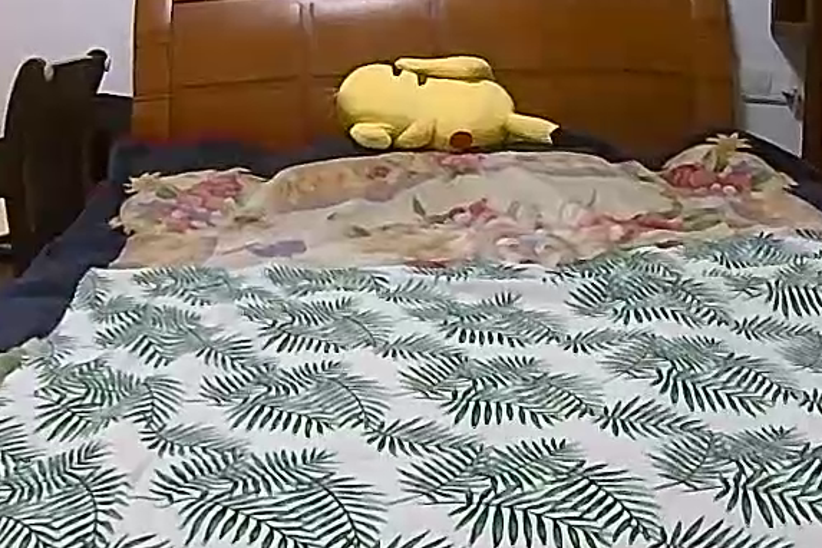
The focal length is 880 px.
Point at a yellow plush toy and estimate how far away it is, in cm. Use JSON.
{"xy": [428, 108], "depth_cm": 186.9}
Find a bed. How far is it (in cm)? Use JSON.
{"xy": [471, 408], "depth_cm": 85.1}
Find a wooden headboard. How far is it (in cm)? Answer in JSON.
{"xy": [428, 19], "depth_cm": 203.2}
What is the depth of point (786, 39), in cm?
215.8
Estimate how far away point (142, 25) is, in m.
1.97
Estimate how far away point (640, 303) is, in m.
1.08
